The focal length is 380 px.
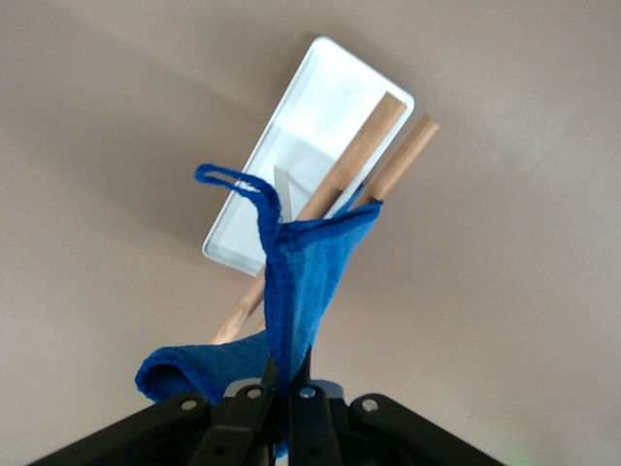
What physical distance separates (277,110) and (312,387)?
0.267 m

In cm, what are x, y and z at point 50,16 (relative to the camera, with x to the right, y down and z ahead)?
(-19.6, -16.4, 27.9)

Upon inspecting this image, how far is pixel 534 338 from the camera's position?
555 millimetres

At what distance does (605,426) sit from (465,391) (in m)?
0.367

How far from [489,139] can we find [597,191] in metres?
0.162

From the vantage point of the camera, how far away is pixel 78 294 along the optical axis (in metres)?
0.416

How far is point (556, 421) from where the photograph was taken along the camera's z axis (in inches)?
27.57

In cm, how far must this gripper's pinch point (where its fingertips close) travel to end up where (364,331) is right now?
35.3

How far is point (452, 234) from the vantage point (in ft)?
1.419

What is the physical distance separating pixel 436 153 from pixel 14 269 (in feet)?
1.480

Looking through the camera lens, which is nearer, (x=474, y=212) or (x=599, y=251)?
(x=474, y=212)

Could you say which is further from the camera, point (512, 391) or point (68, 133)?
point (512, 391)

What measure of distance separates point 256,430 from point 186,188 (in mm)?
308

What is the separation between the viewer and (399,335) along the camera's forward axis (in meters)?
0.515

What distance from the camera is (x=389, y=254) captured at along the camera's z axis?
437 millimetres

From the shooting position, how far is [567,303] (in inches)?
20.54

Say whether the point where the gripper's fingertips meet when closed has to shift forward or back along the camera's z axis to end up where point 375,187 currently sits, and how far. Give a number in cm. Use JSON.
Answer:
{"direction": "forward", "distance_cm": 10.5}

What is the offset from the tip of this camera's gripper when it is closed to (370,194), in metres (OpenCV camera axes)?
(0.051, -0.093, 0.107)

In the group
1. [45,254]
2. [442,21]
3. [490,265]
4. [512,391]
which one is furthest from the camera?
[512,391]

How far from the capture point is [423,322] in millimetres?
508

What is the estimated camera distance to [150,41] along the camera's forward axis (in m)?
0.295

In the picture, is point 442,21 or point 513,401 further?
point 513,401

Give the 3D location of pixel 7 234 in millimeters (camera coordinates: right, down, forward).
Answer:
(-302, -3, 368)

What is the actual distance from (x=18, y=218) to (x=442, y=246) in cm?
44.4

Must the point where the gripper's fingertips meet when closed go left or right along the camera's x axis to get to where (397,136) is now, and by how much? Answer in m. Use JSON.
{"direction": "right", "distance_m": 0.091}

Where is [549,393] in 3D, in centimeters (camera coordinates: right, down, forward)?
(40.8, 27.0, 64.4)

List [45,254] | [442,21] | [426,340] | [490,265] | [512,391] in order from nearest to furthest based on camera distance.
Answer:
1. [442,21]
2. [45,254]
3. [490,265]
4. [426,340]
5. [512,391]
